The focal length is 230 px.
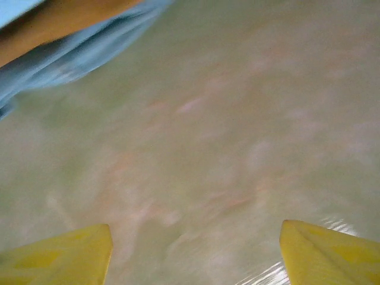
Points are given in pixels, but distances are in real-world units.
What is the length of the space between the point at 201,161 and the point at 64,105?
109mm

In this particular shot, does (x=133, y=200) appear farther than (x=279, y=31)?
Yes

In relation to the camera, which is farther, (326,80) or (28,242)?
(28,242)

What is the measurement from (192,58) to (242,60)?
33 millimetres

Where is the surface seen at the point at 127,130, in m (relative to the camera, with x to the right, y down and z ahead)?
(-0.045, -0.008, 0.161)

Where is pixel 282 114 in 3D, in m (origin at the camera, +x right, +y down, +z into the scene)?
(0.056, -0.017, 0.143)

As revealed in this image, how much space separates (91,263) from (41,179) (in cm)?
12.6

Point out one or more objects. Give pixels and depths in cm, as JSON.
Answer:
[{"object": "blue cloth", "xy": [78, 57], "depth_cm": 14.6}]

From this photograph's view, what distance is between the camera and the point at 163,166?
15.7 cm

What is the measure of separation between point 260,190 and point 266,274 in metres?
0.055

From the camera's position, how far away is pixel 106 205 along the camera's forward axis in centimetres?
16.5

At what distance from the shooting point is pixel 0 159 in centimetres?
18.0

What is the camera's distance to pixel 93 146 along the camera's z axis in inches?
6.51

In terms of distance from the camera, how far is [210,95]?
5.90 inches

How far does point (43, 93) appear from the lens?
0.171 m

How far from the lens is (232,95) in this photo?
148mm

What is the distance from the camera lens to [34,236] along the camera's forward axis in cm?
17.7
